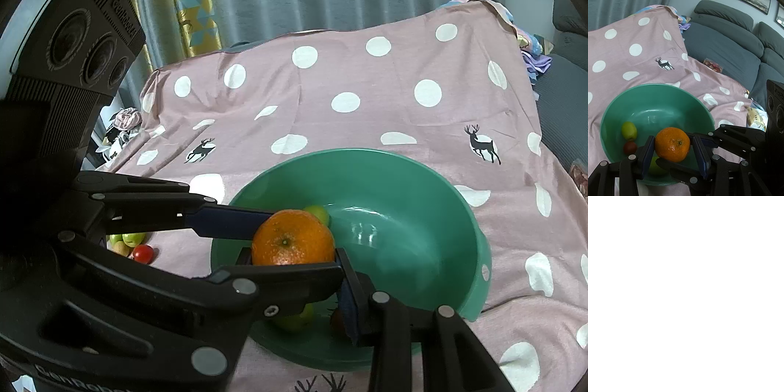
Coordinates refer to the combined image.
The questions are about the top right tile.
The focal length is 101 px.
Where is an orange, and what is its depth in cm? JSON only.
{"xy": [672, 144], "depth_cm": 10.0}
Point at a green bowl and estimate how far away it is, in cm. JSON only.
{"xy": [649, 91], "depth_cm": 23.3}
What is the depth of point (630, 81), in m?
0.327
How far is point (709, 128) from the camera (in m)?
0.189
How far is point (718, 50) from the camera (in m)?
0.539
